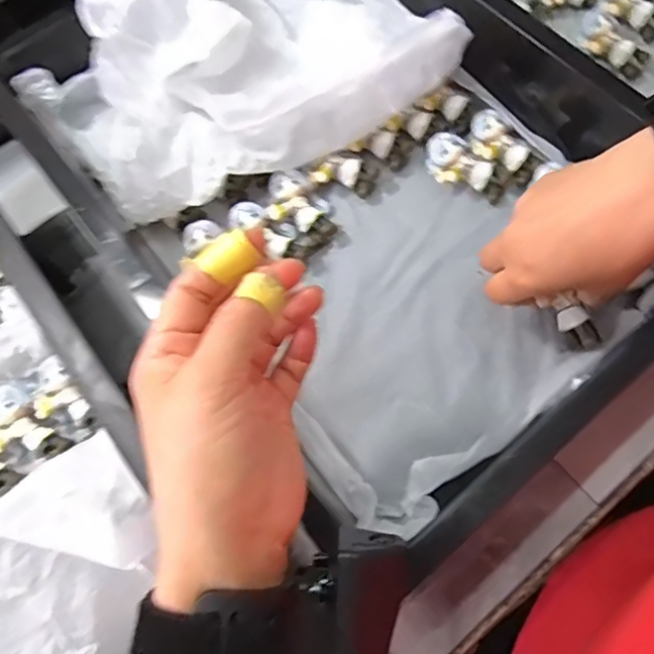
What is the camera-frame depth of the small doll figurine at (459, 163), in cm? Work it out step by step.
Edge pixels: (426, 142), (500, 197)
True size parallel to the image plane: about 6.9 cm
Apparent size = sqrt((500 - 426)^2 + (197 - 142)^2) = 92 px
Focal length: about 570 px
Distance = focal length * true size / apparent size = 570 * 6.9 / 92 = 42.8 cm
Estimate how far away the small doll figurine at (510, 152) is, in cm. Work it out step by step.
Edge pixels: (471, 119), (533, 179)
True size parallel to the image plane: about 6.5 cm
Apparent size = sqrt((533 - 471)^2 + (179 - 119)^2) = 86 px
Distance = focal length * true size / apparent size = 570 * 6.5 / 86 = 43.1 cm
